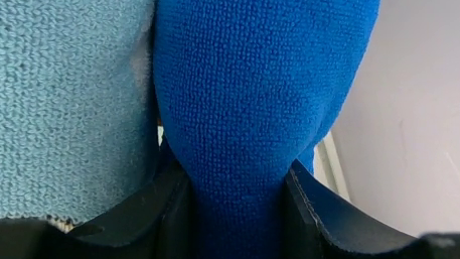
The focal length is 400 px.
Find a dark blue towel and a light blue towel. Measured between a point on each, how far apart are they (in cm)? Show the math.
Dark blue towel: pixel (275, 63), depth ~ 10.1 cm
Light blue towel: pixel (22, 12), depth ~ 8.4 cm
Gap across the image ~ 5.6 cm
Depth gap = 10.1 - 8.4 = 1.7 cm
Total distance = sqrt(gap across the image**2 + depth gap**2) = sqrt(5.6**2 + 1.7**2) = 5.9 cm
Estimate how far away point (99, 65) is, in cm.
9.6
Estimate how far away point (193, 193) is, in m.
0.097
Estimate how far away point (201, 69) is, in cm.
10.1
